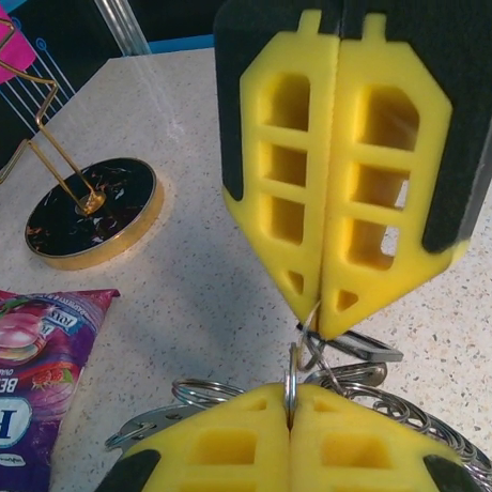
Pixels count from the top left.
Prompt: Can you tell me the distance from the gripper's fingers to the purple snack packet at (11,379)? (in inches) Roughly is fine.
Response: 13 in

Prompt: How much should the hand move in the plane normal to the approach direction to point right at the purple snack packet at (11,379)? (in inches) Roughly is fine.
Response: left: 9 in and down: 6 in

